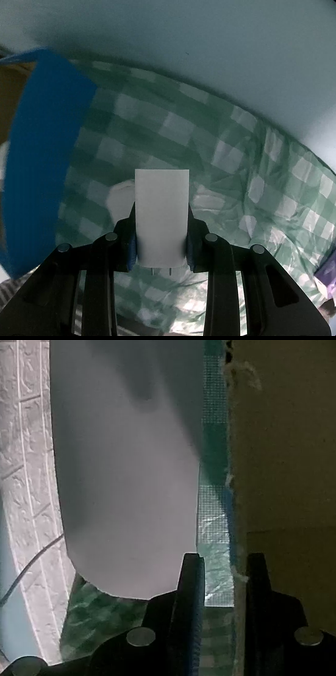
- closer to camera: the spot at pixel (33,378) or the cardboard box near (283,397)?
- The cardboard box near (283,397).
- If you measured from the camera, would the spot at pixel (194,544) or the spot at pixel (32,673) be closer?
- The spot at pixel (32,673).
- Tell me by how much the spot at pixel (26,531) is farther from the camera than the spot at pixel (169,416).
- Approximately 0.434 m.
- How far do you reckon the cardboard box near (283,397) is from the spot at pixel (33,378)?
- Approximately 0.518 m.
- For this photo, is the spot at pixel (293,586) or the spot at pixel (196,438) closer to the camera?
- The spot at pixel (293,586).
- How far is the spot at pixel (169,416) away from the spot at pixel (26,531)?
- Approximately 0.502 m.
- If I drew a straight line from the spot at pixel (293,586) to the spot at pixel (196,438), how long would it be?
- Approximately 0.076 m.
